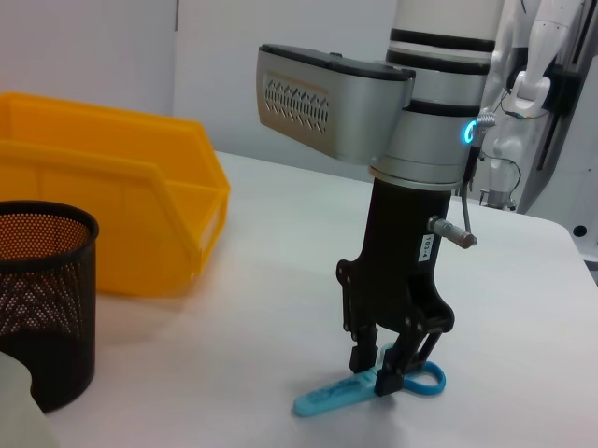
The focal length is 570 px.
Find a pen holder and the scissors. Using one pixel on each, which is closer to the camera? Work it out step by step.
Pen holder: pixel (42, 299), depth ≈ 31.2 cm
Scissors: pixel (327, 397), depth ≈ 37.7 cm
Depths: 31.2 < 37.7
Closer: pen holder
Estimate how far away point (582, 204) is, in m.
1.95
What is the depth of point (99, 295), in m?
0.46
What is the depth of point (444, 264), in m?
0.60
